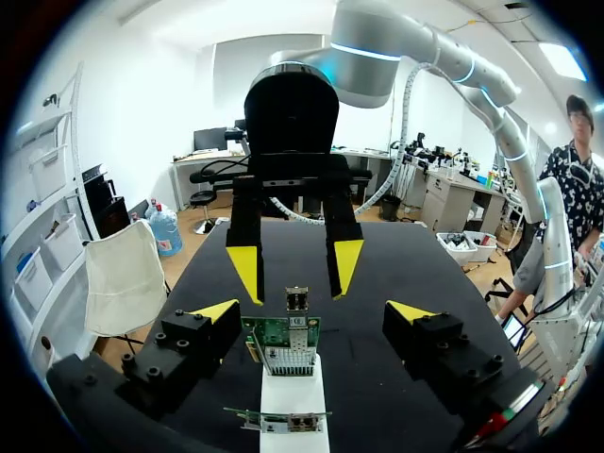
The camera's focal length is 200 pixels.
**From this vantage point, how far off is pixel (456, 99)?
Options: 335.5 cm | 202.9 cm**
202.9 cm

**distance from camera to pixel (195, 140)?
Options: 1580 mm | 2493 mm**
2493 mm

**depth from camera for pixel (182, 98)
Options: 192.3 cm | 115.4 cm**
192.3 cm

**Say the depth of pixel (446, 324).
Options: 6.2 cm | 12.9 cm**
6.2 cm

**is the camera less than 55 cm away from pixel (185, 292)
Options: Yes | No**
Yes

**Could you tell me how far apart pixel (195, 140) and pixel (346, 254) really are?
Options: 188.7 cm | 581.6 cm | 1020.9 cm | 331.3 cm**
331.3 cm

